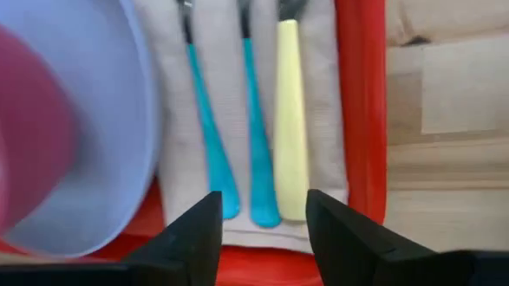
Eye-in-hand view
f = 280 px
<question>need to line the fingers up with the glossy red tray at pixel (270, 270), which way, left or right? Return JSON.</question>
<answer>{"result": "right"}</answer>
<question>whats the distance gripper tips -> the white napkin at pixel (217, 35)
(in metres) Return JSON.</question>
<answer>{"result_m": 0.104}</answer>
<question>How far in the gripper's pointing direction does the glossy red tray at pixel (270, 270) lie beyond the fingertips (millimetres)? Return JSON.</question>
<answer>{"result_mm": 45}</answer>
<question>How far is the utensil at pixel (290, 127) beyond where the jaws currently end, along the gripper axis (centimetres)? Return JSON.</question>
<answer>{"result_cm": 5.7}</answer>
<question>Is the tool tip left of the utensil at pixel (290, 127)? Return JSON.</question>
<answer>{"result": true}</answer>
